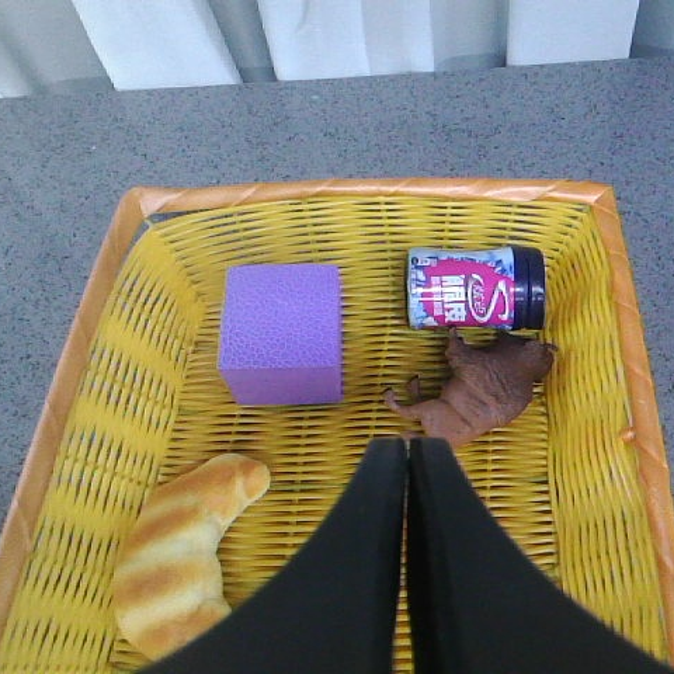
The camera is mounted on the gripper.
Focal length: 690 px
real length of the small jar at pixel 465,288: 0.076 m
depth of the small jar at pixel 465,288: 0.387 m
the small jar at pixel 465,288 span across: 0.042 m
